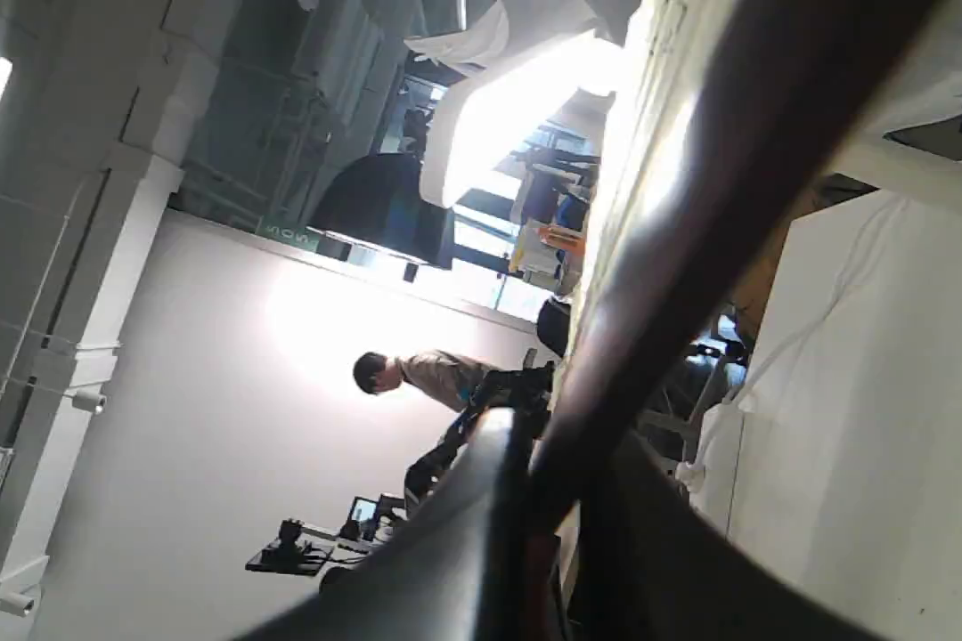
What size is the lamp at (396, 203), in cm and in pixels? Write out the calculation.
Real size ≈ 63.5 cm
Opposite edges: (329, 184), (453, 220)
Size in the image = sqrt((453 - 329)^2 + (220 - 184)^2) = 129 px
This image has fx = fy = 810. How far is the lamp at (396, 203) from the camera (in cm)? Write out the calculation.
Distance from the camera = focal length * real size / size in the image = 810 * 63.5 / 129 = 398.7 cm
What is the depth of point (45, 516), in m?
3.887
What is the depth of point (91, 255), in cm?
381.3
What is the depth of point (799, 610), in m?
0.067
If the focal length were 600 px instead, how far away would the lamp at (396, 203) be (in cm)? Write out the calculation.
Distance from the camera = focal length * real size / size in the image = 600 * 63.5 / 129 = 295.3 cm
